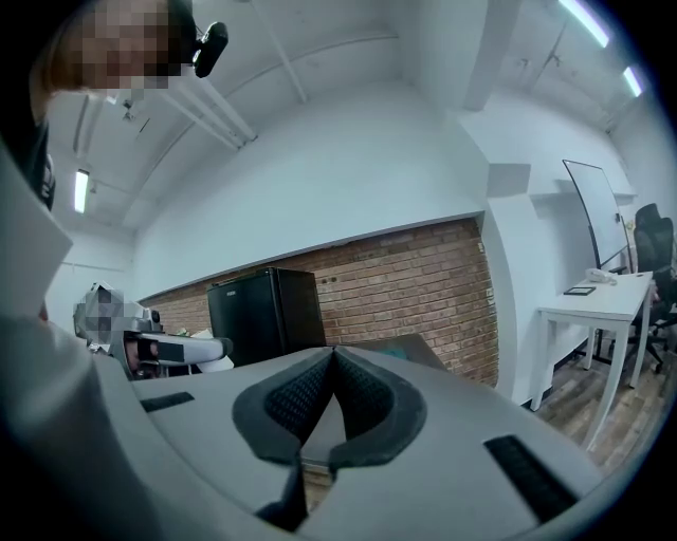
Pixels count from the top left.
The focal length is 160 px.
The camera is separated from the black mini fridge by 524 millimeters.
